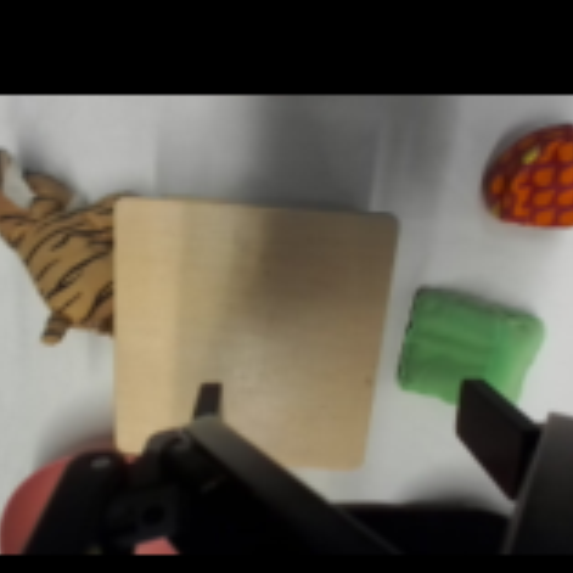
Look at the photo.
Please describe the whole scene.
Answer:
A flat wooden board lies on a pale surface, partly covering an orange toy animal with black stripes. To its right are a green, roughly square object and a rounded red and orange patterned object. Dark gripper parts extend across the bottom, in front of a reddish round object at the lower left.
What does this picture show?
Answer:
The picture shows a robot gripper above a pale surface holding a wooden board, a striped toy animal, a green object and other colorful items.
Which is closer to the camera if you compare the green block at <468, 344> and the tiger toy at <49, 250>?
Answer:
The tiger toy.
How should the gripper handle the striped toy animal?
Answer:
Grasp its body gently.
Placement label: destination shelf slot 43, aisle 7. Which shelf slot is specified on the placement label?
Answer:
The label specifies shelf slot 43.
Tell me: the point at <253, 330> or the point at <552, 177>, which is nearer the camera?
Answer:
The point at <253, 330>.
Please give distance of the tiger toy at <49, 250> from the point at <552, 177>.
Answer:
32.3cm.
